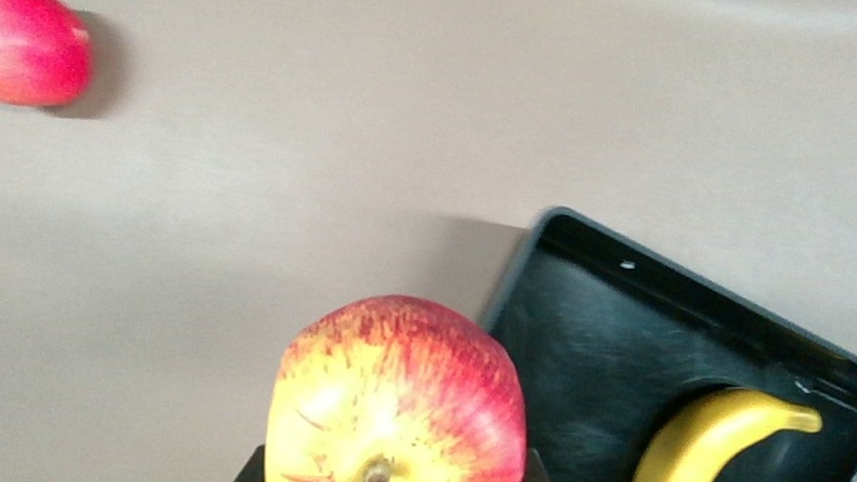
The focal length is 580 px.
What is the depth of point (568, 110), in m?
0.397
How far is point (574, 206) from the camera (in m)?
0.402
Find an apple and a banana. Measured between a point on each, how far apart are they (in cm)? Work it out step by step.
Apple: pixel (395, 432), depth ≈ 12.6 cm
Banana: pixel (679, 467), depth ≈ 37.2 cm
Difference in the image plane ≈ 19.3 cm
Depth difference = 37.2 − 12.6 = 24.6 cm
Straight-line distance = √(difference in the image plane² + depth difference²) = √(19.3² + 24.6²) = 31.3 cm
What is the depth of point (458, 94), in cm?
39.8
